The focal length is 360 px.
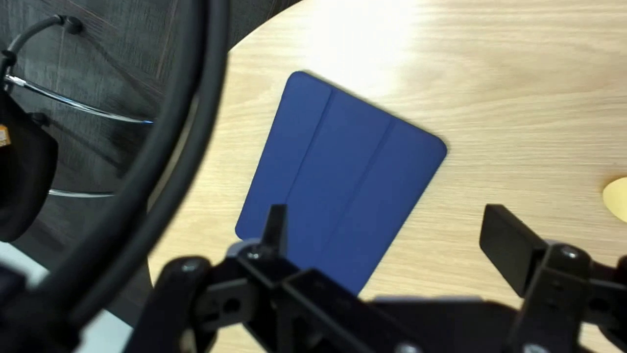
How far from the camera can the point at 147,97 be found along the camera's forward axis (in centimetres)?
145.5

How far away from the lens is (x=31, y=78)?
1.607 meters

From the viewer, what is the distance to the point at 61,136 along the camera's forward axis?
1674 millimetres

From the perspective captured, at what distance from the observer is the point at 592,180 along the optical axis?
373 mm

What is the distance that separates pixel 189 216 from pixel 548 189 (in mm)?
469

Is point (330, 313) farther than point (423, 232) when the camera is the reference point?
No

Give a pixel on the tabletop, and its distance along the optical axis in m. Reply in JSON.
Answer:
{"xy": [515, 122], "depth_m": 0.373}

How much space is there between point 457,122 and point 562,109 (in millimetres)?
96

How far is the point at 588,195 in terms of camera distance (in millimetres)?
379

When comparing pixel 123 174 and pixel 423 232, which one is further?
pixel 123 174

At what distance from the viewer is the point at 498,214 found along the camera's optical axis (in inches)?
5.76

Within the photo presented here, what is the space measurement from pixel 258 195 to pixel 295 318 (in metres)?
0.400

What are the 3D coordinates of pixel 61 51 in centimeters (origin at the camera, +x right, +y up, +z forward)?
(-106.0, 53.0, 150.1)

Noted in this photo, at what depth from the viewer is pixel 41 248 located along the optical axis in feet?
6.771

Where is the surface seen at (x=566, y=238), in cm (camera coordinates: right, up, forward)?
(28.0, -6.7, 40.2)

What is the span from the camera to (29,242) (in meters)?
2.075

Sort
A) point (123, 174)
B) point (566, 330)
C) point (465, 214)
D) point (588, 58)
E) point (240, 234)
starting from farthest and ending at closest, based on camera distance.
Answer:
1. point (123, 174)
2. point (240, 234)
3. point (465, 214)
4. point (588, 58)
5. point (566, 330)

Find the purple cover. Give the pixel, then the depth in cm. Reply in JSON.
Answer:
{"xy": [338, 181], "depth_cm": 44.6}
